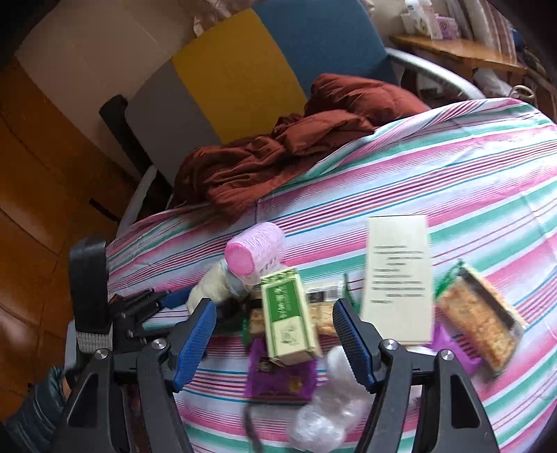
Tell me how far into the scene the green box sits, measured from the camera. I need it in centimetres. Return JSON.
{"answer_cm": 14}
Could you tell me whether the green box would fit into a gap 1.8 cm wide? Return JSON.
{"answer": false}
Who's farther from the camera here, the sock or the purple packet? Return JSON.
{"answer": "sock"}
